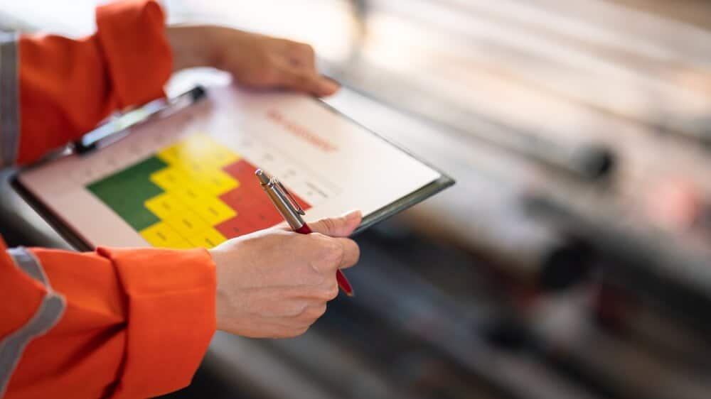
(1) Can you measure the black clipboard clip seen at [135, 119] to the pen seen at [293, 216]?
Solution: 261 millimetres.
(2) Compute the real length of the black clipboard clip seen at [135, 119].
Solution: 124 millimetres.
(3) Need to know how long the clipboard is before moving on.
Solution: 356 millimetres.
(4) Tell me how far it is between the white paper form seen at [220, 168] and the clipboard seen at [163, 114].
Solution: 110 millimetres.
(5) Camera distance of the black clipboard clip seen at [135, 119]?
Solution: 1007 millimetres.
